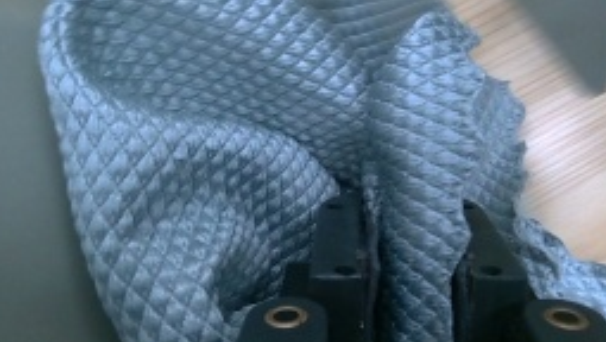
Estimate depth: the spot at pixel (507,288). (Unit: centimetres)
~7.1 cm
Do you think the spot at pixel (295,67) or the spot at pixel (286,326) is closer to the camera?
the spot at pixel (286,326)
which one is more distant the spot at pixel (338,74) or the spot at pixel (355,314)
the spot at pixel (338,74)
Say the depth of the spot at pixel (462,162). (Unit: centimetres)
~8.5 cm
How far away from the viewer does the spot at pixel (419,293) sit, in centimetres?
~7.9 cm
